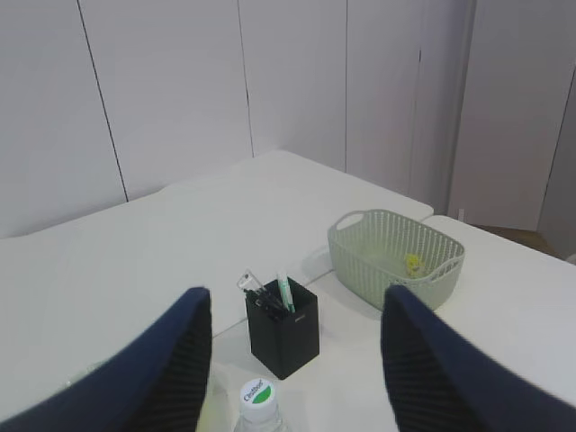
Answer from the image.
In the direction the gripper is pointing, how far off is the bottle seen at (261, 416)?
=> About 18.2 centimeters
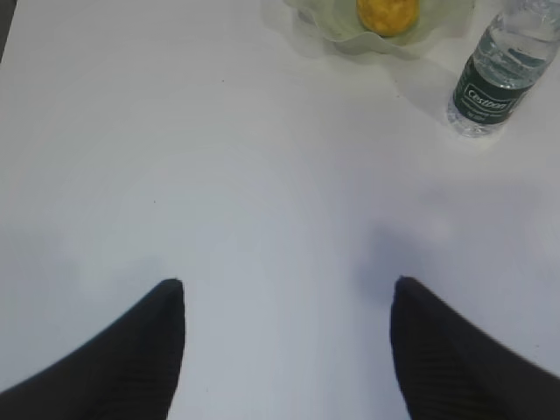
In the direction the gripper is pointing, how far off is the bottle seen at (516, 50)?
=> About 26.4 centimeters
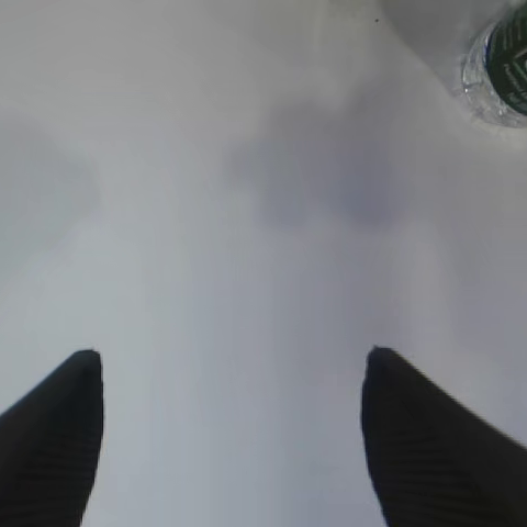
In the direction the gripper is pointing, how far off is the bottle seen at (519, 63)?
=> About 16.0 centimeters
